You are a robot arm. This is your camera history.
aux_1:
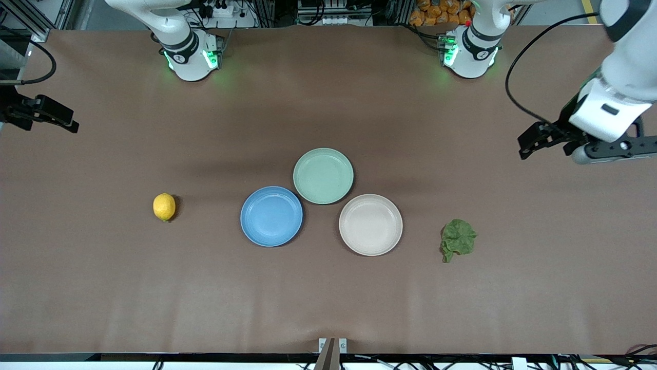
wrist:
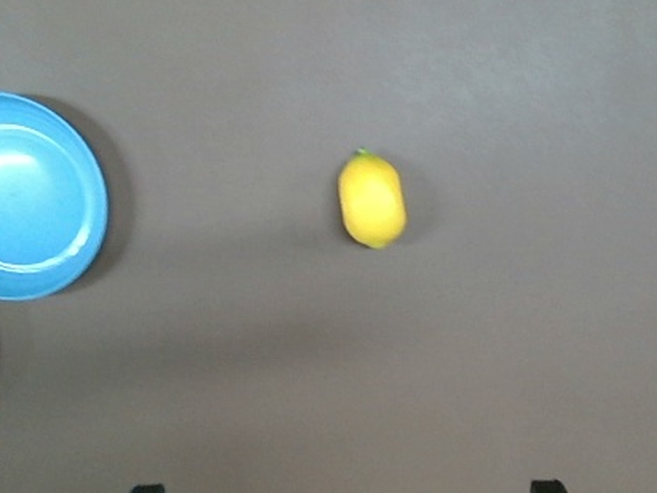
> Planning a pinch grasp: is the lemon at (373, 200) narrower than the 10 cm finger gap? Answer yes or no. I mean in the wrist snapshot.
Yes.
